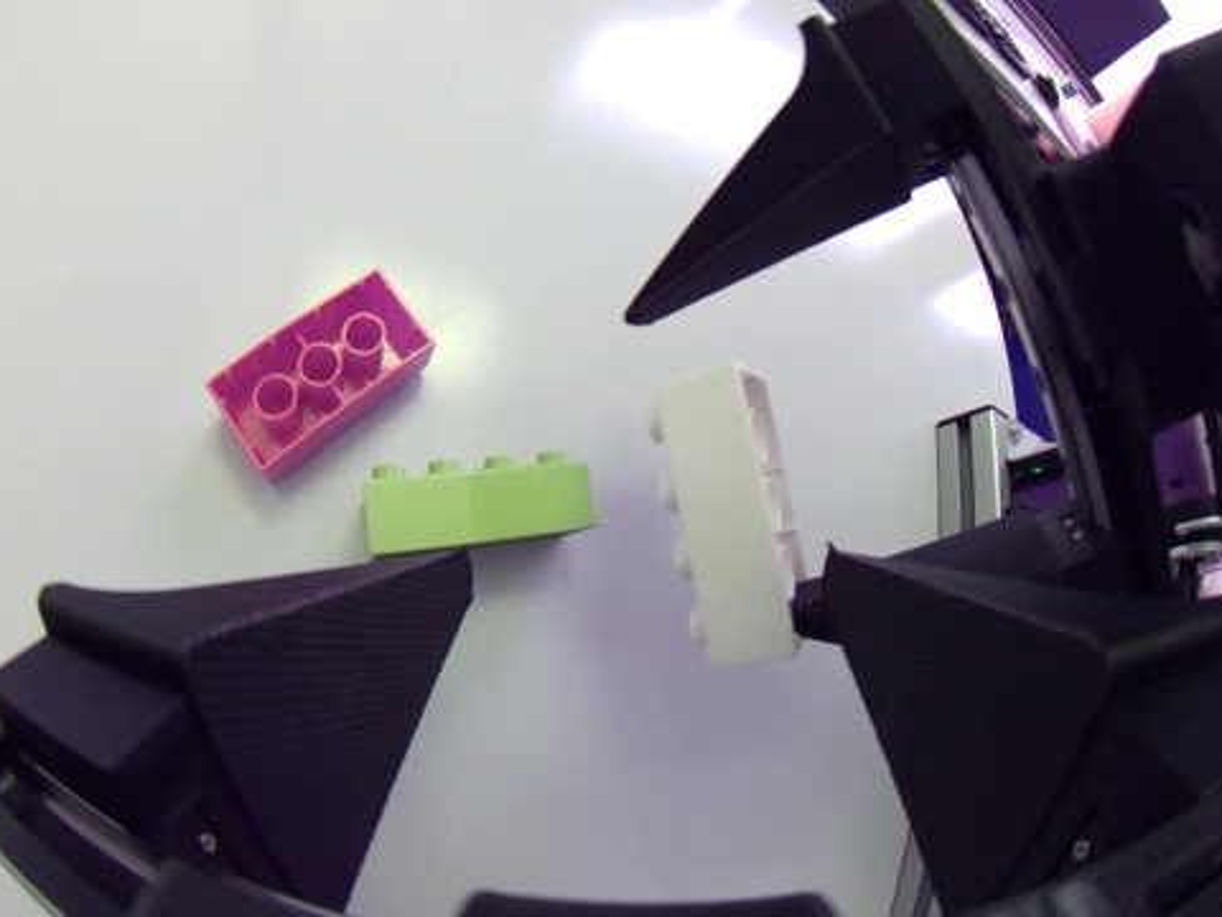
Looking at a see-through print of this image from behind, is the pink brick at x=319, y=373 to the left or right of the white brick at x=726, y=513? -> Right.
With a gradient filter shading the upper part of the frame, which of the pink brick at x=319, y=373 or the white brick at x=726, y=513 receives heavier shading? -> The pink brick.
Which direction, as seen by the camera, would carry the white brick at x=726, y=513 away from the lime brick at x=479, y=500 rather than toward it: right or left? -> Right.
